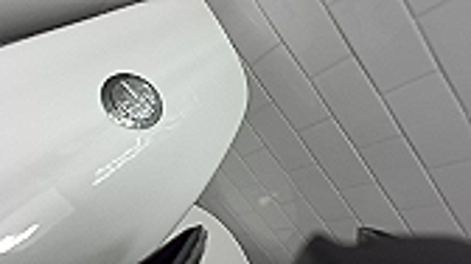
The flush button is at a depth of 234 millimeters.
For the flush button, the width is 54 millimeters.
